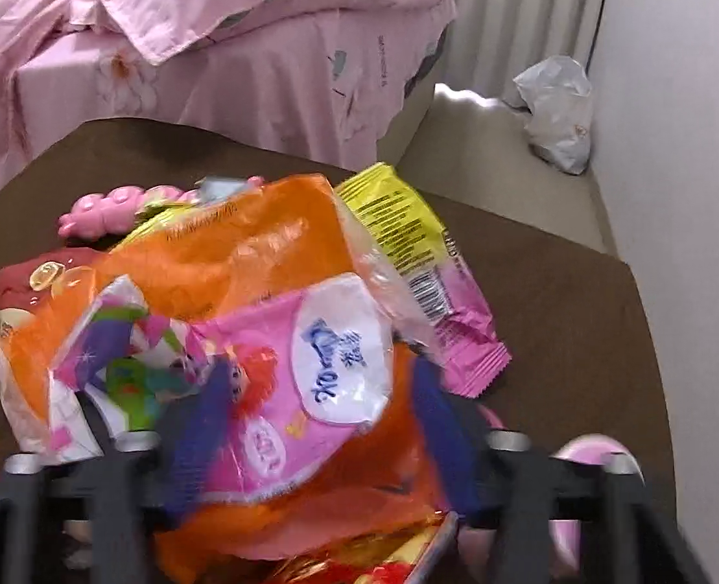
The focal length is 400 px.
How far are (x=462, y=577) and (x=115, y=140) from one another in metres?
0.385

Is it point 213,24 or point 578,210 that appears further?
point 578,210

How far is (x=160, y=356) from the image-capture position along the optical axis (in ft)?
0.316

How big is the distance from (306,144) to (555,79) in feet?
4.649

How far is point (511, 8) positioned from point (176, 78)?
6.066ft

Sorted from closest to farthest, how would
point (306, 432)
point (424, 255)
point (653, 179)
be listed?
point (306, 432)
point (424, 255)
point (653, 179)

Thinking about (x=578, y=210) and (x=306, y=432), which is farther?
(x=578, y=210)

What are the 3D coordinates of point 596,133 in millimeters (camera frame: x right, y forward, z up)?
(977, 1323, 610)

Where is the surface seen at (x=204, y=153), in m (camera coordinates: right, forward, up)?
(-0.121, 0.285, 0.108)

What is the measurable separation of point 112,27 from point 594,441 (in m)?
0.509

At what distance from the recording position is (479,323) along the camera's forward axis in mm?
205

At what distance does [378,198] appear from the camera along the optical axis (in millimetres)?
202

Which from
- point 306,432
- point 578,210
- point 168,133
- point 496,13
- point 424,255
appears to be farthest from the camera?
point 496,13

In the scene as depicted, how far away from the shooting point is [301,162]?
0.300 metres

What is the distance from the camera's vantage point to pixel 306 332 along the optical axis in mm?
110

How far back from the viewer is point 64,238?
20.1cm

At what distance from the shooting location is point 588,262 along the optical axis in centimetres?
29.1

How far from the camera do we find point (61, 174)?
0.801ft

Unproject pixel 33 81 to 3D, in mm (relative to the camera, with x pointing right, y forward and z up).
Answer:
(-422, 339, 271)

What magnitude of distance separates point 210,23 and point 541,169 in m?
1.436

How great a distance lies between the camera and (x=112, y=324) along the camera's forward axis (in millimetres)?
90

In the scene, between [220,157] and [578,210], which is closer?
[220,157]

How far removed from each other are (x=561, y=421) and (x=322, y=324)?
165mm
